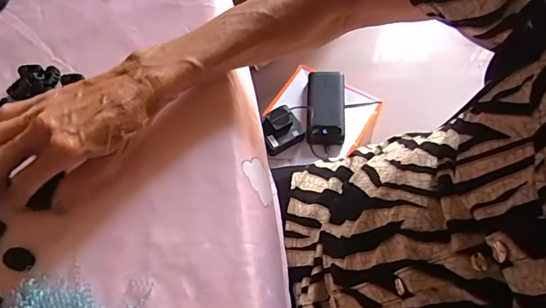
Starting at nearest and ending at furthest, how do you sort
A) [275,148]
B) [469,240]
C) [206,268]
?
[469,240]
[206,268]
[275,148]

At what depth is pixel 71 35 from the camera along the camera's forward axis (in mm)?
459

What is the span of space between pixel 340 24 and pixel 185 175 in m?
0.212

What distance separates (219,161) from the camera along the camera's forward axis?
1.301 ft

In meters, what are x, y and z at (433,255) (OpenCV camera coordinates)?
(0.121, 0.076, 0.331)

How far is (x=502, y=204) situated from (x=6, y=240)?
377 millimetres

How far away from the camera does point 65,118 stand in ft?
1.112

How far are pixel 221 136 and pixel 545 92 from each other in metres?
0.258

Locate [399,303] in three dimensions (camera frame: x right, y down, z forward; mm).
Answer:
(99, 117, 344)

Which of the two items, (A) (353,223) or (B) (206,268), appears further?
(A) (353,223)

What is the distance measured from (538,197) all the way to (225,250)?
223 millimetres

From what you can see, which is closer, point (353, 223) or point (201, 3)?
point (353, 223)

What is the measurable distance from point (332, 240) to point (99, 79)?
0.859 feet

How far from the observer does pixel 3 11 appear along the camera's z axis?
1.556 ft

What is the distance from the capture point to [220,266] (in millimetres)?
349

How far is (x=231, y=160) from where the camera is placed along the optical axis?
397 millimetres

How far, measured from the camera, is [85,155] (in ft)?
1.119

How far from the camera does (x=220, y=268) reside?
34.8 cm

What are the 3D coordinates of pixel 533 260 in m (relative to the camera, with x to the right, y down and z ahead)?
(0.150, 0.061, 0.254)

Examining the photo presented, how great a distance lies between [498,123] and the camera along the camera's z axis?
1.012 feet

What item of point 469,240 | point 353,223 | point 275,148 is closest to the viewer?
point 469,240

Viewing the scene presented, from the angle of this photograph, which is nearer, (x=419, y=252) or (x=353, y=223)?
(x=419, y=252)

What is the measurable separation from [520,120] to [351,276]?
186 millimetres
